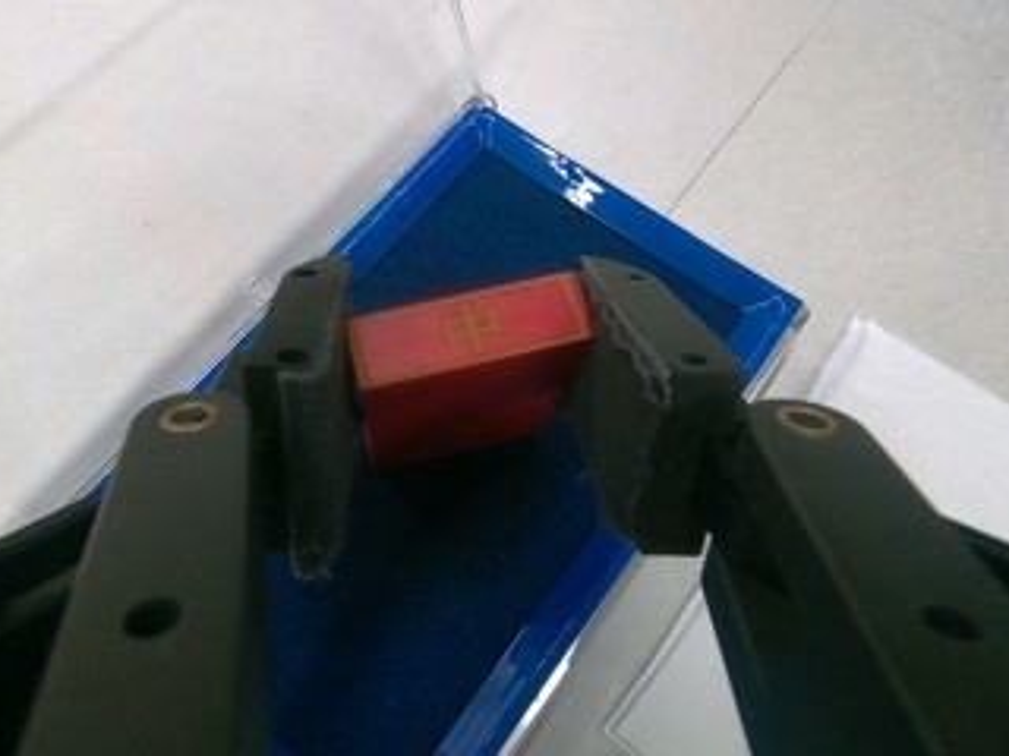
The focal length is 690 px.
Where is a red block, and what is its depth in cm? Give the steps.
Location: (465, 360)
Edges: (359, 395), (587, 344)
Size in pixels = √((587 − 359)² + (395 − 344)²) = 234 px
Physical size ≈ 2.9 cm
Depth = focal length × physical size ÷ size in pixels = 690 × 2.9 ÷ 234 = 8.6 cm
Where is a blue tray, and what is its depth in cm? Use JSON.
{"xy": [424, 641], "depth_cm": 11.5}
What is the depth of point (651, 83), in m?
0.18
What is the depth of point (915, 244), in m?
0.16
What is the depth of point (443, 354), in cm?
8.1
